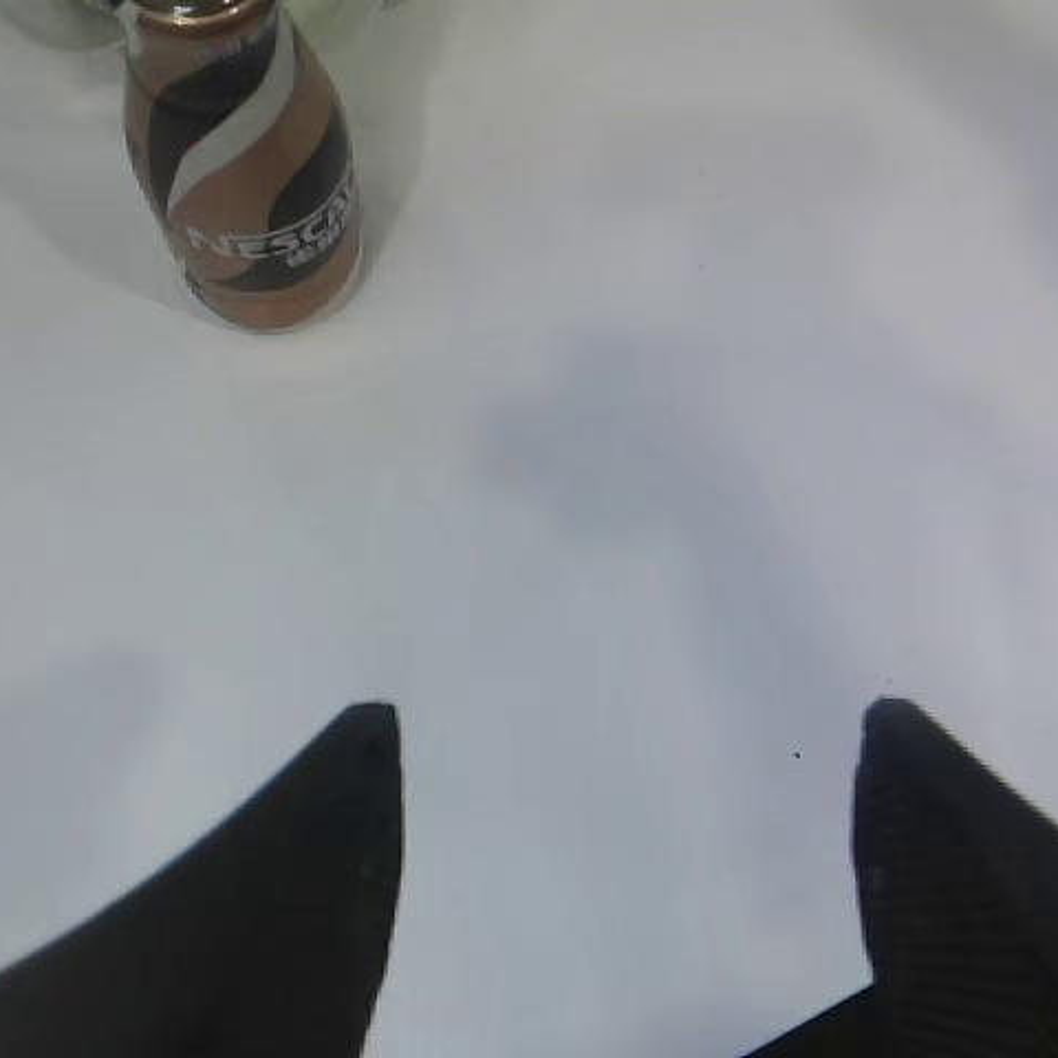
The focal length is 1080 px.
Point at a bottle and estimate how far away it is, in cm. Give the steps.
Position in the image: (236, 122)
Edge pixels: (137, 176), (348, 139)
Size in pixels = √((348 - 137)² + (176 - 139)²) = 214 px
Actual size ≈ 5.4 cm
Distance = focal length × actual size / size in pixels = 1080 × 5.4 / 214 = 27.3 cm
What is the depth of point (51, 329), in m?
0.34
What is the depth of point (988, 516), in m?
0.38
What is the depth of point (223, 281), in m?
0.31
